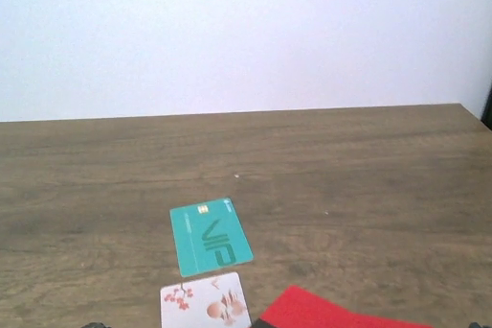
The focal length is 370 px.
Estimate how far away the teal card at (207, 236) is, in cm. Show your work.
Real size ≈ 5.4 cm
Edges: (175, 243), (242, 229)
Size in the image = √((242 - 175)² + (243 - 229)²) = 68 px
Distance from the camera = focal length × real size / size in the image = 370 × 5.4 / 68 = 29.4 cm
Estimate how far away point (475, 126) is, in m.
0.46
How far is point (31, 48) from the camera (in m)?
0.44
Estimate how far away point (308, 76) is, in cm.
48.4
